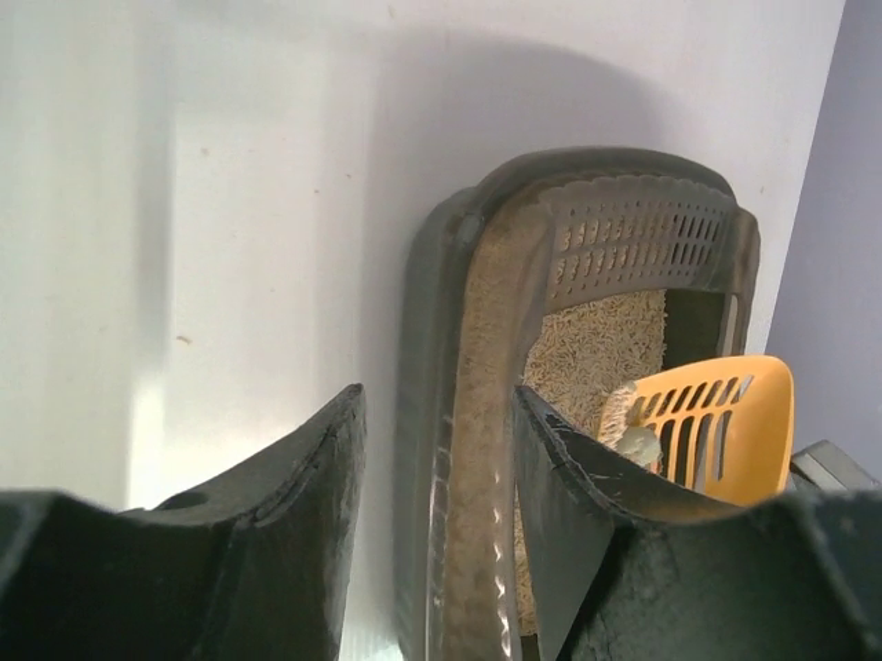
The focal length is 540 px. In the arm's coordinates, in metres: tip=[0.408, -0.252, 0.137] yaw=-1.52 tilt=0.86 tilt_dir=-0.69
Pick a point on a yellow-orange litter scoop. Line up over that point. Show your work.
Yellow-orange litter scoop: pixel (718, 413)
Where the gripper would land: (273, 315)
Error right in the image ≈ 0.169 m
Error up in the image ≈ -0.054 m
Image right, in the arm's axes = (cos(yaw), sin(yaw)) = (cos(-1.52), sin(-1.52)) = (0.051, -0.999)
Image up, in the arm's axes = (-sin(yaw), cos(yaw)) = (0.999, 0.051)
Move = error right × image right + error up × image up = 0.169 × (0.051, -0.999) + (-0.054) × (0.999, 0.051) = (-0.045, -0.172) m
Target = tip + move = (0.408, -0.252) + (-0.045, -0.172) = (0.363, -0.424) m
Length of the move = √((-0.045)² + (-0.172)²) = 0.178 m
Lined up before the move (within 0.02 m)? 0.178 ≥ 0.02, so no
